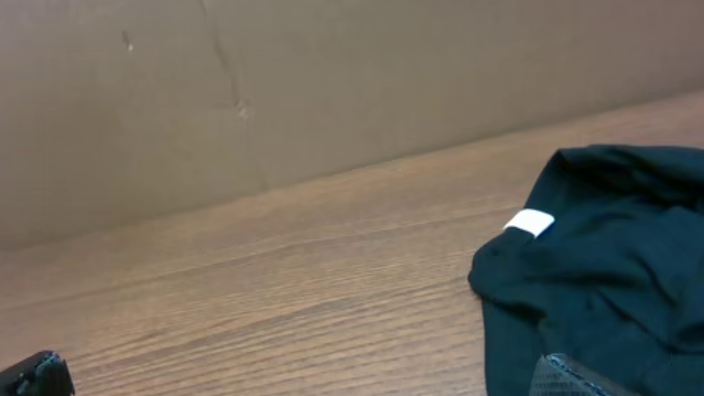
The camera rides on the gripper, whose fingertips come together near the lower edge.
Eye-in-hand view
Prompt: Distance the end effector must still advance to come level with the black garment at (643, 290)? In centimeters, please. Just the number.
Response: 17.2

Prompt: In order to align with the black garment, should the arm translate left or right?
Response: right

